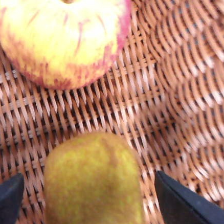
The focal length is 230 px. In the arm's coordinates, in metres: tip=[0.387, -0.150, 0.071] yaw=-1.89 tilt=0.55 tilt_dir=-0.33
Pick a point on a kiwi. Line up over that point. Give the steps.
Kiwi: at (94, 191)
Going straight down, the gripper lands at: (92, 178)
Error right in the picture ≈ 0.001 m
Error up in the picture ≈ -0.006 m
Picture right, in the arm's axes = (cos(yaw), sin(yaw)) = (cos(-1.89), sin(-1.89)) = (-0.314, -0.949)
Picture up, in the arm's axes = (-sin(yaw), cos(yaw)) = (0.949, -0.314)
Move = error right × picture right + error up × picture up = 0.001 × (-0.314, -0.949) + (-0.006) × (0.949, -0.314) = (-0.006, 0.001) m
Target = tip + move = (0.387, -0.150) + (-0.006, 0.001) = (0.381, -0.149) m
Distance to move = √((-0.006)² + 0.001²) = 0.006 m
Lined up before the move (within 0.02 m)? 0.006 < 0.02, so yes
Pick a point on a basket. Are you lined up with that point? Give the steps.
Basket: at (178, 101)
Going straight down, the gripper lands at: (92, 178)
Error right in the picture ≈ 0.060 m
Error up in the picture ≈ 0.049 m
Picture right, in the arm's axes = (cos(yaw), sin(yaw)) = (cos(-1.89), sin(-1.89)) = (-0.314, -0.949)
Picture up, in the arm's axes = (-sin(yaw), cos(yaw)) = (0.949, -0.314)
Move = error right × picture right + error up × picture up = 0.060 × (-0.314, -0.949) + 0.049 × (0.949, -0.314) = (0.028, -0.072) m
Target = tip + move = (0.387, -0.150) + (0.028, -0.072) = (0.415, -0.222) m
Distance to move = √(0.028² + (-0.072)²) = 0.077 m
Lined up (within 0.02 m)? 0.077 ≥ 0.02, so no
